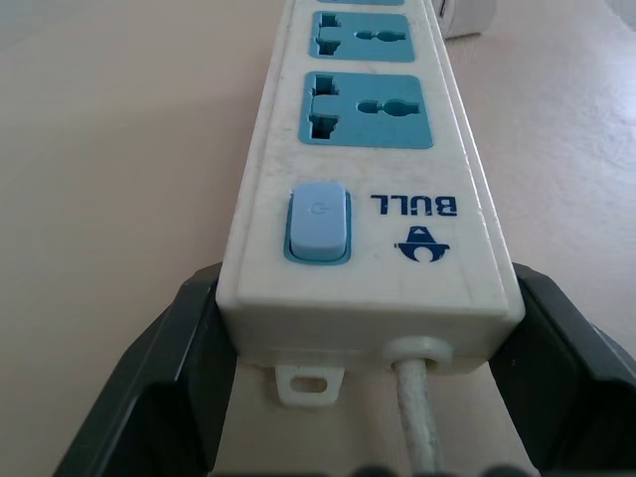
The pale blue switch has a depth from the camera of 3.0 inches.
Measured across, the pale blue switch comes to 0.4 inches.
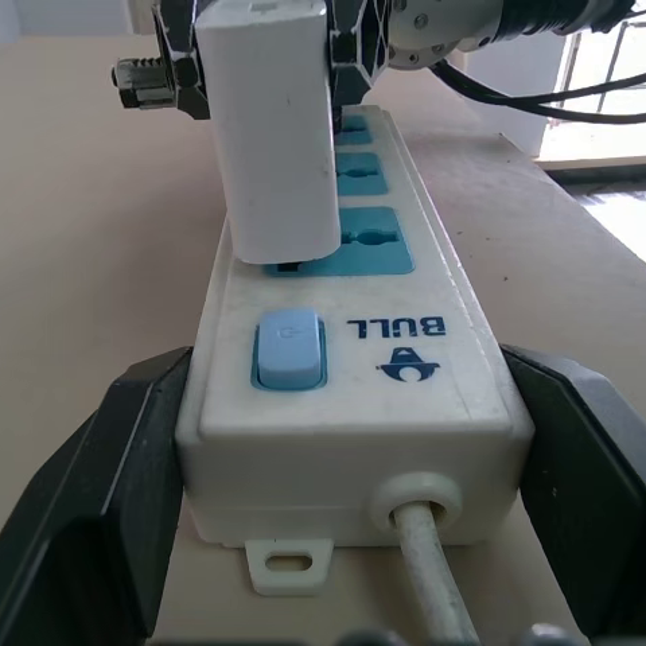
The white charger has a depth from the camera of 3.5 inches.
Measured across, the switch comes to 0.5 inches.
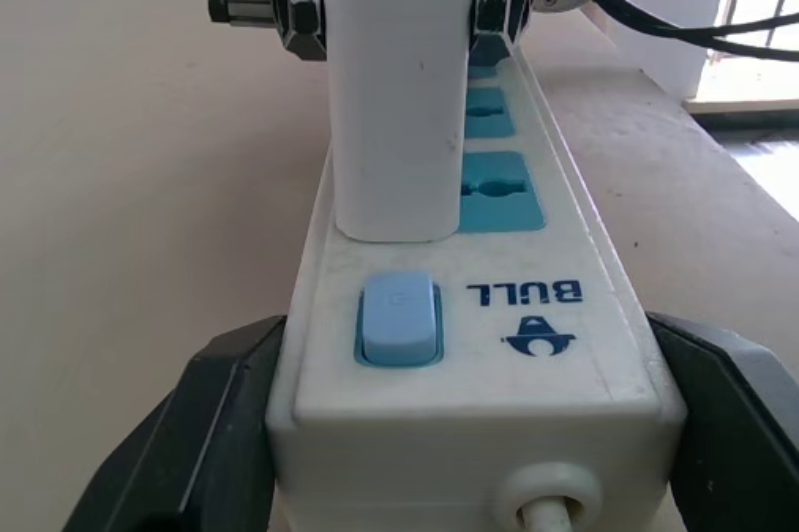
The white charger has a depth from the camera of 3.7 inches.
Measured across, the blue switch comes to 0.5 inches.
